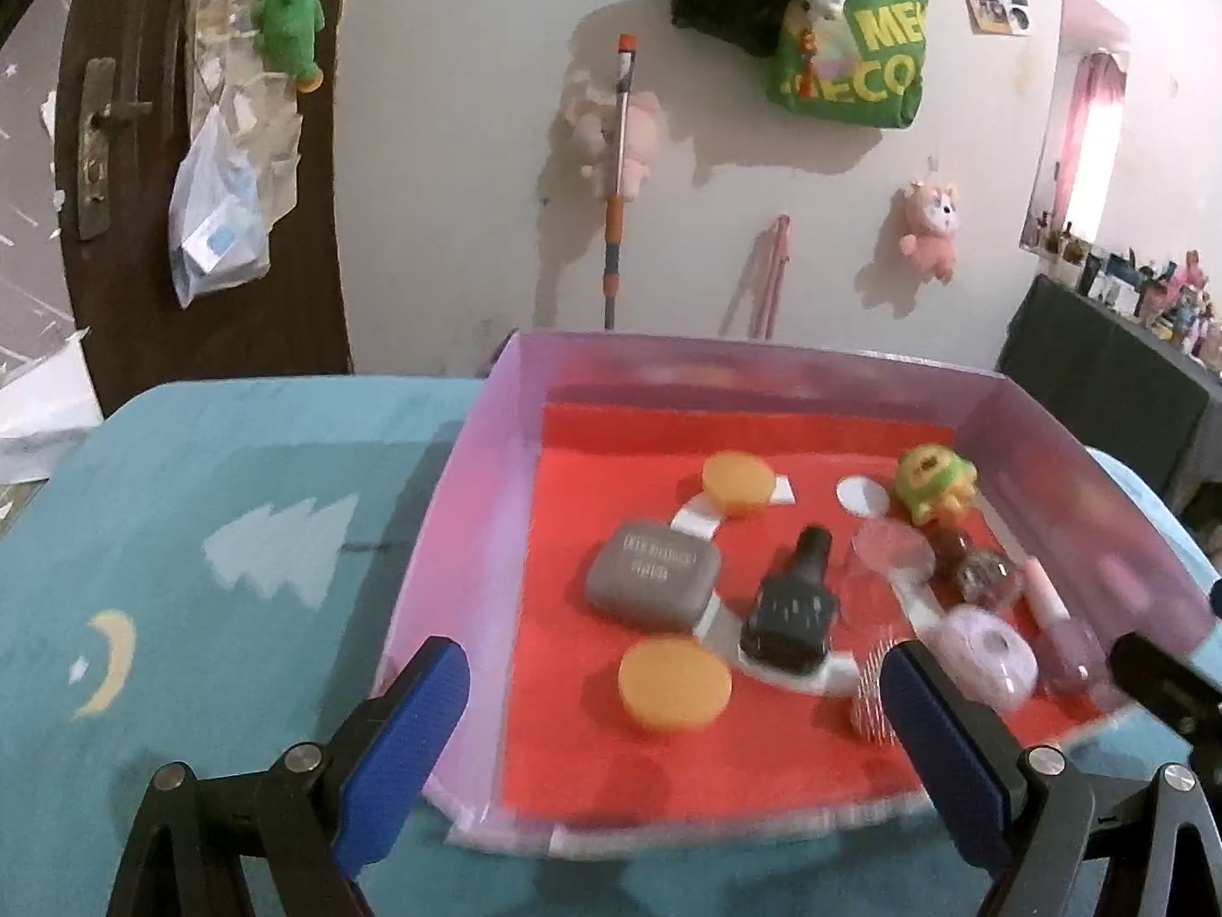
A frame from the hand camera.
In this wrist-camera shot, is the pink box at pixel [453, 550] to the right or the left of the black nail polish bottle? left
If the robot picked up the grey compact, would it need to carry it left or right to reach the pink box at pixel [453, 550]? left
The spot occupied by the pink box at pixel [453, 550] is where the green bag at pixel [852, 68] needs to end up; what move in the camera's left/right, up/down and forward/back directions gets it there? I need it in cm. left by 41.5 / down by 82.7 / back by 58.0
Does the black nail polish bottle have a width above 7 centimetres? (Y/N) N
